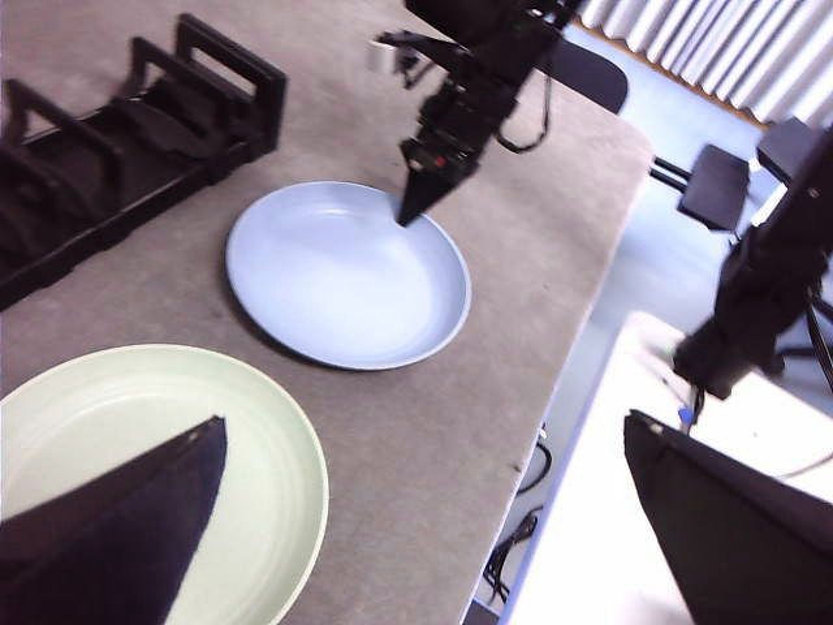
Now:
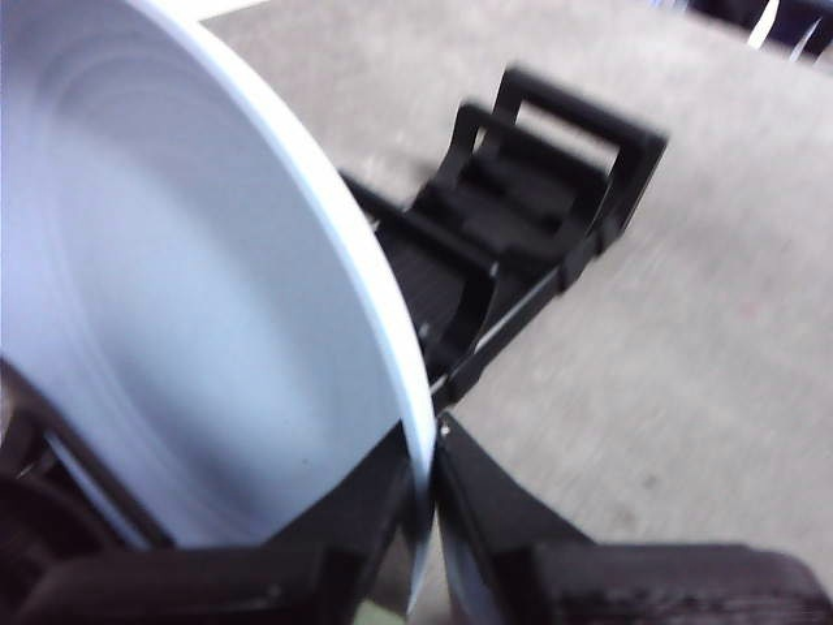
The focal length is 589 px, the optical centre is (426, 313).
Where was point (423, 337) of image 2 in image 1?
[78, 199]
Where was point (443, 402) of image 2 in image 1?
[91, 247]
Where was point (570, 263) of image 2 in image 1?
[217, 161]
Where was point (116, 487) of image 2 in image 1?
out of view
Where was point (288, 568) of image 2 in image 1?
on the gripper
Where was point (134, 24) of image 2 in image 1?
out of view
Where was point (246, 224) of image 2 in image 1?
out of view
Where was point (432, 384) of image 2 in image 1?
[80, 229]
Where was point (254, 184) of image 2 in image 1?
out of view
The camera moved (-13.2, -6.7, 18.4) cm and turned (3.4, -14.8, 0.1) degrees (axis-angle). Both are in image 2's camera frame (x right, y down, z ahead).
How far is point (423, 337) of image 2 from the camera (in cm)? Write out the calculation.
In image 1: (78, 199)
Lens distortion: small
With the camera's turn undone = (78, 199) rotated by (-3.4, 14.8, -0.1) degrees = (262, 245)
Parallax in x = 262 − 423 = -161 px
Pixels from centre = 262 − 426 = -164 px
Depth = (focal length × move right − pixels from centre × move ahead) ÷ parallax = (589 × (-13.2) − (-164) × 18.4) ÷ (-161) = (-7774.8 − (-3017.6)) ÷ (-161) = -4757.2 ÷ (-161) = 29.5 cm
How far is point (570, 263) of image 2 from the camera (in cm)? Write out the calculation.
In image 1: (217, 161)
Lens distortion: small
With the camera's turn undone = (217, 161) rotated by (-3.4, 14.8, -0.1) degrees = (379, 205)
Parallax in x = 379 − 570 = -191 px
Pixels from centre = 379 − 426 = -47 px
Depth = (focal length × move right − pixels from centre × move ahead) ÷ parallax = (589 × (-13.2) − (-47) × 18.4) ÷ (-191) = (-7774.8 − (-864.8)) ÷ (-191) = -6910 ÷ (-191) = 36.2 cm
